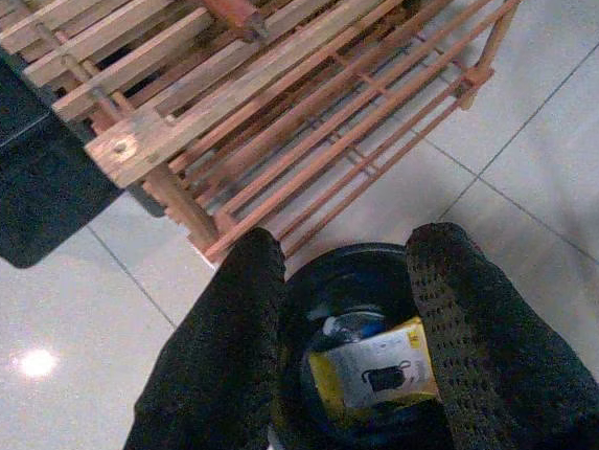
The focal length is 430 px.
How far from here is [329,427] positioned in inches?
23.95

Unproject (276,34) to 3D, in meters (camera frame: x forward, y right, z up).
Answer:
(0.321, -0.018, 0.145)

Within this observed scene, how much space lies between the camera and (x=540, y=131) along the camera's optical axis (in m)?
0.796

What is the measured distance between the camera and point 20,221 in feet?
2.311

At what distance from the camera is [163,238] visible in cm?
79.3

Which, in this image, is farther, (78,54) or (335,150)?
(335,150)

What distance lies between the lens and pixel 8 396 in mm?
719

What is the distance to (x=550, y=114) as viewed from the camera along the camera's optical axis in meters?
0.808

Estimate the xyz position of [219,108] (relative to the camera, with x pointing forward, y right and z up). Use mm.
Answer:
(293, -56, 80)

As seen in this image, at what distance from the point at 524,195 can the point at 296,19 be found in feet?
1.962

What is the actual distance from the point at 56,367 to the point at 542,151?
3.080 ft

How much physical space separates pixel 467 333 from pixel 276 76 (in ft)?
0.907

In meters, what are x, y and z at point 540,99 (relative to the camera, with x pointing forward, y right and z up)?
(0.822, 0.478, 0.248)

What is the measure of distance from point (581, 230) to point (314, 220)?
46.3 cm

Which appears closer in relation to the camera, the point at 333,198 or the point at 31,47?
the point at 31,47

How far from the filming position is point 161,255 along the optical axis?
781mm

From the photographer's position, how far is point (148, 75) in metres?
0.341

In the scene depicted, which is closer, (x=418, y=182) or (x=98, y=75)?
(x=98, y=75)

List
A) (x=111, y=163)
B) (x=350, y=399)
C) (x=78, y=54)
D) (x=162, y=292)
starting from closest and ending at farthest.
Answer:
(x=111, y=163), (x=78, y=54), (x=350, y=399), (x=162, y=292)

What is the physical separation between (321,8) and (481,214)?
0.526 meters

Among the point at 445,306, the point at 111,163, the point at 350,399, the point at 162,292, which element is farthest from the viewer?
the point at 162,292

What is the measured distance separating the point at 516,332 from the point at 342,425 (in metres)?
0.618

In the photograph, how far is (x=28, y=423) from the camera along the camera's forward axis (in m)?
0.703
